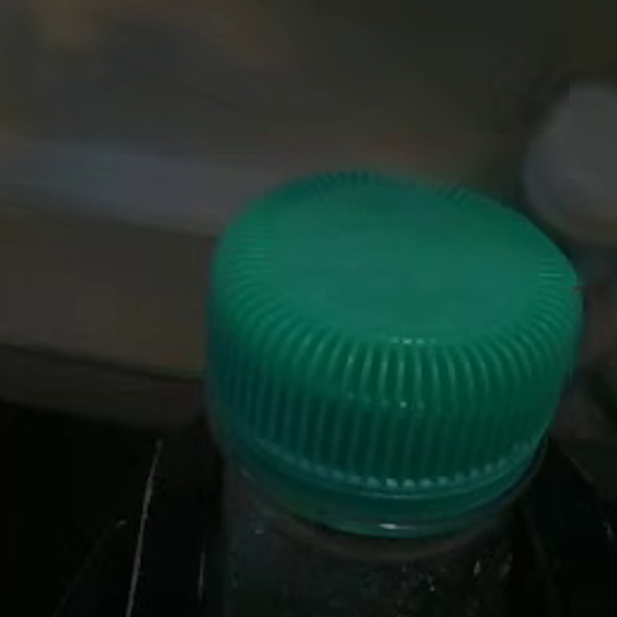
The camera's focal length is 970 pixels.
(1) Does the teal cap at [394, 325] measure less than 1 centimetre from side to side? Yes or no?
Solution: No
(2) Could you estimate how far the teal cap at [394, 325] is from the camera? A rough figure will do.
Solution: Approximately 3 inches
